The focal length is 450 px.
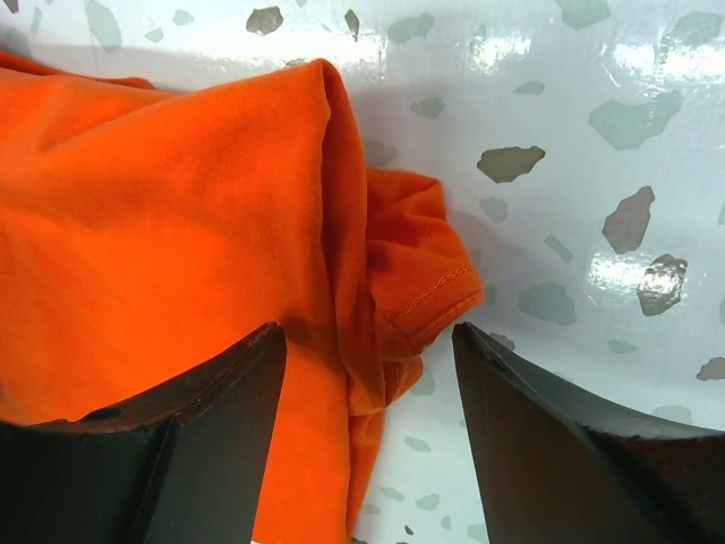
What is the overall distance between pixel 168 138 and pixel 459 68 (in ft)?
0.285

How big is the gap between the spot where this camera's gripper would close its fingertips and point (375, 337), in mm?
10

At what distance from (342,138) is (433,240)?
0.041m

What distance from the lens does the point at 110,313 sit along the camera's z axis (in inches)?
7.31

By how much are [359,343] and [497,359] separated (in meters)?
0.049

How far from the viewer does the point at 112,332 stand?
0.628 ft

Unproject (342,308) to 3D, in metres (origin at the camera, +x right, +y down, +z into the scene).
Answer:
(-0.009, 0.009, 0.138)

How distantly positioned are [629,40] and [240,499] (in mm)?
151

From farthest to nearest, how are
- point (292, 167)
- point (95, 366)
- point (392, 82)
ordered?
point (95, 366), point (392, 82), point (292, 167)

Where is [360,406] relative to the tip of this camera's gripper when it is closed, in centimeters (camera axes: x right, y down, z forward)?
(-0.3, 2.8, 1.2)

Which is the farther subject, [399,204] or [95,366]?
[95,366]

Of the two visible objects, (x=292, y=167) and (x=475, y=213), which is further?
(x=475, y=213)

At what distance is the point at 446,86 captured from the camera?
0.136 meters

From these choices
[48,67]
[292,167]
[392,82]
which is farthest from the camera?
[48,67]

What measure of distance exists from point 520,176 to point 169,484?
0.123 meters

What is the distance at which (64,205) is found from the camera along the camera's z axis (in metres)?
0.154

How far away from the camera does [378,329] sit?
136 mm

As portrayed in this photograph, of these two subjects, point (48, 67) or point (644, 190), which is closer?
point (644, 190)

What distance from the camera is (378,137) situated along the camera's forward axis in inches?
5.85

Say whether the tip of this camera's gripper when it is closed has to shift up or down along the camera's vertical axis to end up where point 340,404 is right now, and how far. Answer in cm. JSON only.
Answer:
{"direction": "down", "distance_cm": 2.8}

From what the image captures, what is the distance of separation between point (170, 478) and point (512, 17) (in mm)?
137

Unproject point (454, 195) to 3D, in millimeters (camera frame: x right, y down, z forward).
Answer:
(28, -28, 148)

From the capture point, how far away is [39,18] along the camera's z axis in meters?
0.175

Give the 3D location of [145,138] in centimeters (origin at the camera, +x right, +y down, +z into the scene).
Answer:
(-6.4, -4.0, 12.5)

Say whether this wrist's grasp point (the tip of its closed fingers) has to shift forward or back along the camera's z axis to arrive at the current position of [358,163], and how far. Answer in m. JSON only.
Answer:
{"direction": "back", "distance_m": 0.023}

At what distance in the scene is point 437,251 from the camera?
13.7 cm

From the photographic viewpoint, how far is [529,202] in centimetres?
14.1
